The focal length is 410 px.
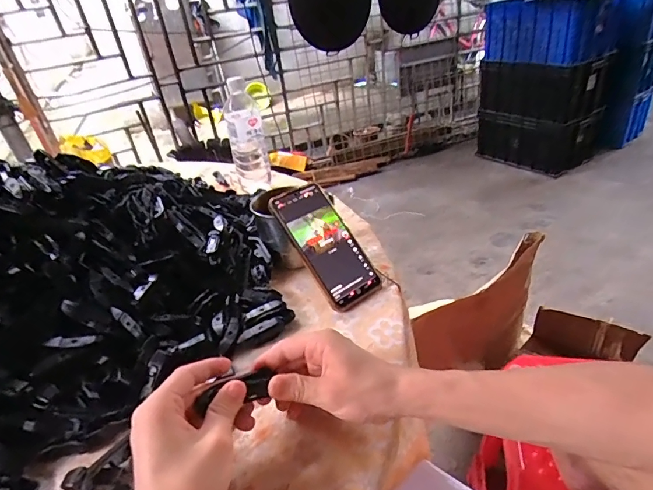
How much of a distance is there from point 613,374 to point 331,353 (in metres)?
0.211

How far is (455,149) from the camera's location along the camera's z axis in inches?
109.09

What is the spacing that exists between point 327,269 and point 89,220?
0.995 ft

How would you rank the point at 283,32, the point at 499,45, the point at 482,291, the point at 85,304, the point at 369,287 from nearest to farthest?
the point at 85,304 → the point at 369,287 → the point at 482,291 → the point at 499,45 → the point at 283,32

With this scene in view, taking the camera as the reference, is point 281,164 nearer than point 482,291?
No

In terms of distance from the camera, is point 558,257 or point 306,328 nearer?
point 306,328

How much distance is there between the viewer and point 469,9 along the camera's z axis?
2.280 meters

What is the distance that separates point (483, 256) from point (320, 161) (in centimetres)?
114.1

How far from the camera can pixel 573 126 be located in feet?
8.117

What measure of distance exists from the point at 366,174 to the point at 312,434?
89.27 inches

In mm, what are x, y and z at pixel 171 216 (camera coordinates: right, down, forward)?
(-207, -39, 547)

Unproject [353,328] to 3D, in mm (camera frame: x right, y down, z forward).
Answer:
(32, 97, 475)

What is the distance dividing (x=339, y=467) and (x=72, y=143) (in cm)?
214.6

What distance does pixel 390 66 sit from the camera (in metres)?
2.459

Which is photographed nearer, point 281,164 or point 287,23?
point 287,23

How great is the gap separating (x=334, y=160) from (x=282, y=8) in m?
0.878

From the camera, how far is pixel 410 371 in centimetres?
34.8

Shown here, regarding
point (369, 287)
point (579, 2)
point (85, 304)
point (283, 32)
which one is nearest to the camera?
point (85, 304)

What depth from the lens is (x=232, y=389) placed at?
32.1cm

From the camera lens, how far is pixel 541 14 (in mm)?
2047

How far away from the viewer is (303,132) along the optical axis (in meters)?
2.598

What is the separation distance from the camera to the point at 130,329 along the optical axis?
43.7cm

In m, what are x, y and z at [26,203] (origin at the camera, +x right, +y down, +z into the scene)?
(-0.350, -0.048, 0.477)
